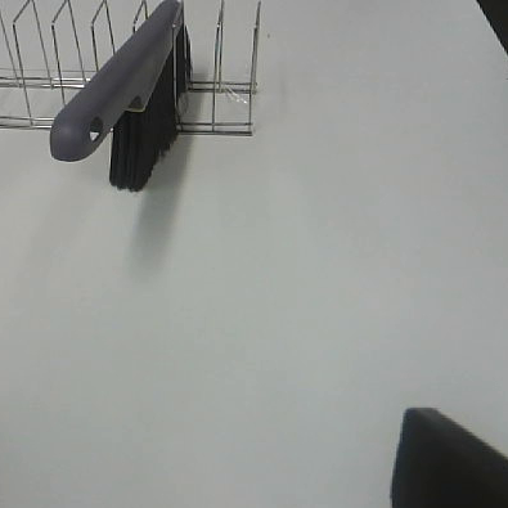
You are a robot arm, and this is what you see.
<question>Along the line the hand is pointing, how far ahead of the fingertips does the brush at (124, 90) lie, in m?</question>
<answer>Roughly 0.391 meters ahead of the tips.</answer>
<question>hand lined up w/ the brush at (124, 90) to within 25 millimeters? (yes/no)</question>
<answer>No.</answer>
